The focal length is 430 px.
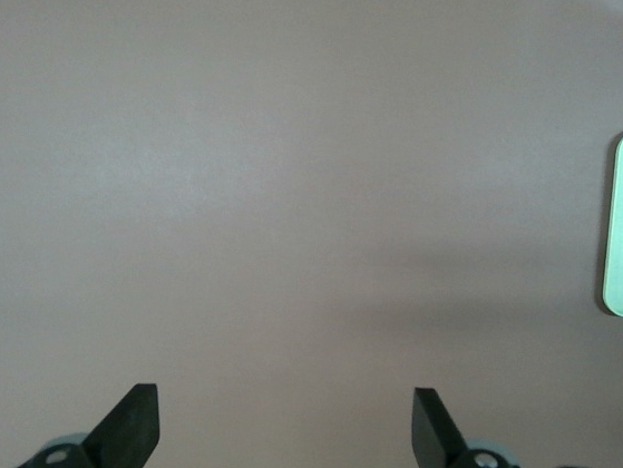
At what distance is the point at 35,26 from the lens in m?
0.61

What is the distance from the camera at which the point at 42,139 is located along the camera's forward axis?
61.5 cm

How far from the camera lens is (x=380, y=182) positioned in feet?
2.01

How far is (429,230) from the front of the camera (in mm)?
614

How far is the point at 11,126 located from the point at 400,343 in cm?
63.6

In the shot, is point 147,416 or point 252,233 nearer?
point 147,416

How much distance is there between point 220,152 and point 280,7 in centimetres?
21.5

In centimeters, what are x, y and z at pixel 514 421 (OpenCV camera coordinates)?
(30.0, 27.8, 62.4)

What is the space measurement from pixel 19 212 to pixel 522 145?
72.2 cm

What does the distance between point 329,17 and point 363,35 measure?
53 millimetres

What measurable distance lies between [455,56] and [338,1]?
178 mm

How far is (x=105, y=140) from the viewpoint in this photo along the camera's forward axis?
61.4 cm

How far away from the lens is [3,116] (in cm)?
61.3

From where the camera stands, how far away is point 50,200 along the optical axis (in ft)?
2.03

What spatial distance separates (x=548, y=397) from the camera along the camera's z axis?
622 mm

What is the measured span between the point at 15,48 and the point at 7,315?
381 millimetres

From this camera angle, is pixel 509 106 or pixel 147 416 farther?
pixel 509 106

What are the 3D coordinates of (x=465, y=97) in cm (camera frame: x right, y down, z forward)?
(21.4, -18.9, 60.4)

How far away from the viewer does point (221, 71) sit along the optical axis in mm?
607

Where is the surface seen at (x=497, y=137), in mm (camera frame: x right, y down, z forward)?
(261, -135, 606)
